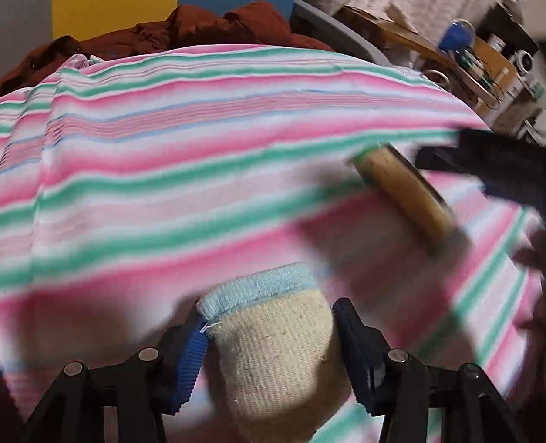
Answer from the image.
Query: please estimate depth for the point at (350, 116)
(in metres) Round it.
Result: It's roughly 0.26 metres from the lens.
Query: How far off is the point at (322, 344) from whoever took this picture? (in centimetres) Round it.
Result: Roughly 9 centimetres from the viewpoint.
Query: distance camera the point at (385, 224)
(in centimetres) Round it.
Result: It's roughly 19 centimetres from the lens.
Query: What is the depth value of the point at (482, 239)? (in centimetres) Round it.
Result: The depth is 22 centimetres.
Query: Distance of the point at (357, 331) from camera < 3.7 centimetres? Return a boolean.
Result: False
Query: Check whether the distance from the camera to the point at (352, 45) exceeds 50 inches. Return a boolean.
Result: False
